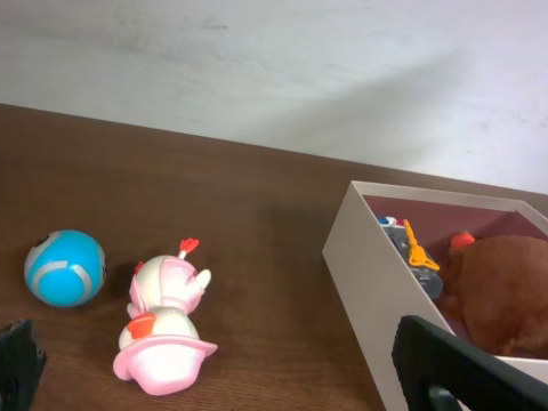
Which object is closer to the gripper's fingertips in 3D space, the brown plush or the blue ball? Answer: blue ball
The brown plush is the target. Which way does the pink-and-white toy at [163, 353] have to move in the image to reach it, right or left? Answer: right
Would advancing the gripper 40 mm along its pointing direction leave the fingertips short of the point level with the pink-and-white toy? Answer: yes
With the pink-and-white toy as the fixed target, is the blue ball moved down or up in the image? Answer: down
